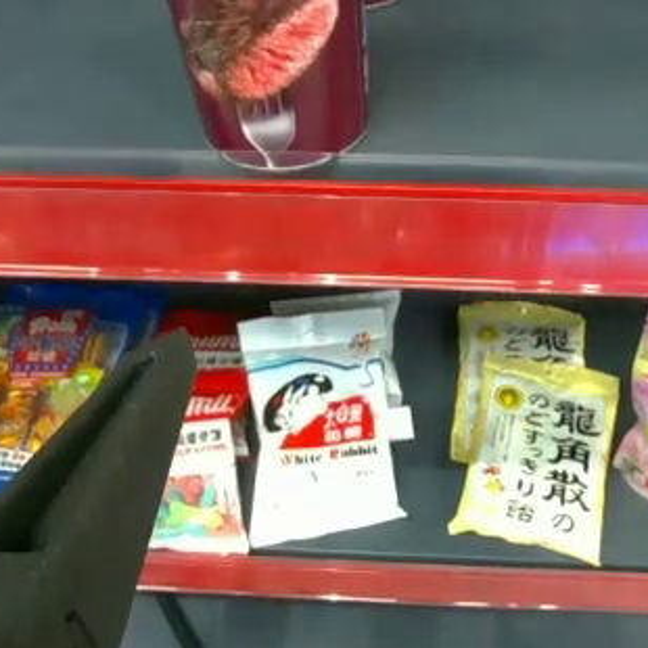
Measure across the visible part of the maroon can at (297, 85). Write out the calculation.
True size ≈ 6.1 cm
Edge pixels: (193, 85), (366, 85)
Apparent size = 366 − 193 = 173 px
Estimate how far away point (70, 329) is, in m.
0.71
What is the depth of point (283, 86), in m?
0.23
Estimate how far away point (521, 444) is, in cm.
63.4
